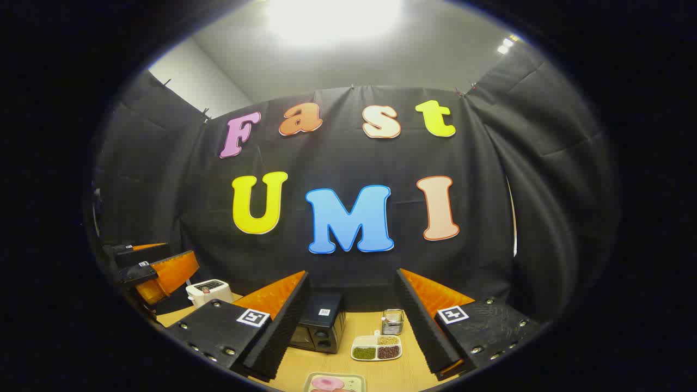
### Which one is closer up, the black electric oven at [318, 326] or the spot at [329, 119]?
The black electric oven at [318, 326]

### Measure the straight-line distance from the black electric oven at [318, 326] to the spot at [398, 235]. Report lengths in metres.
0.468m

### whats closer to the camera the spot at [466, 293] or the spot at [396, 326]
The spot at [396, 326]

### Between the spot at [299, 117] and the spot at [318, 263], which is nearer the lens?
The spot at [318, 263]

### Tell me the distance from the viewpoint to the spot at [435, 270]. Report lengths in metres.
0.606m

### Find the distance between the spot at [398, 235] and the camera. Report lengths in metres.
0.647m

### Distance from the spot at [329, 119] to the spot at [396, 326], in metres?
1.039m

